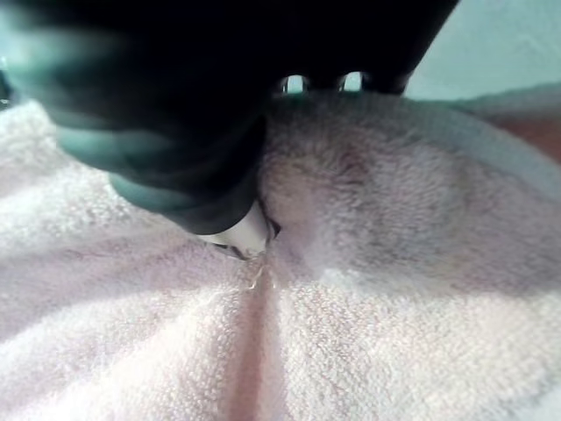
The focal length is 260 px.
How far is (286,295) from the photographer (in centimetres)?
11.2

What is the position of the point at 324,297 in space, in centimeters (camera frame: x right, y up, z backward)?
(2.1, -3.2, -10.8)

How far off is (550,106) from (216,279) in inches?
7.80

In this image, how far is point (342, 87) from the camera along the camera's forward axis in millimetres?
129

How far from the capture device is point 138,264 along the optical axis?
4.52 inches

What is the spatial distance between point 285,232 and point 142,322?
0.072 m

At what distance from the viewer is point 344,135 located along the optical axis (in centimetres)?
11.4

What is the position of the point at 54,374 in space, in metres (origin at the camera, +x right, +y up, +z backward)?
(-0.098, -0.069, -0.117)

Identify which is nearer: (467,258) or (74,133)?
(74,133)

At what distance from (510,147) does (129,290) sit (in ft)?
0.626

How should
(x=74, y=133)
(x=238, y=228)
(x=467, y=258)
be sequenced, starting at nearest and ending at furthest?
1. (x=74, y=133)
2. (x=238, y=228)
3. (x=467, y=258)

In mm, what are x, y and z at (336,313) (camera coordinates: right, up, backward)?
(25, -38, -107)

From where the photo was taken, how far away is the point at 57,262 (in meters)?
0.120

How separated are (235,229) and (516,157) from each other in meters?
0.138

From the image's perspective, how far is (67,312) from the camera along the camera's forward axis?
0.409 feet

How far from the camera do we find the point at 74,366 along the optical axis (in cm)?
11.6

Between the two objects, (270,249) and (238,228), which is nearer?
(238,228)

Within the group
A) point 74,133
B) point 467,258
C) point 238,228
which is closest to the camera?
point 74,133

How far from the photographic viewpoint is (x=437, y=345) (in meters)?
0.113

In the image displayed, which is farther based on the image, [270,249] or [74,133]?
[270,249]

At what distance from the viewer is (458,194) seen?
0.120m

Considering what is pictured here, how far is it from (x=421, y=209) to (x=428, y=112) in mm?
47

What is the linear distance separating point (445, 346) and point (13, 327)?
0.652 ft
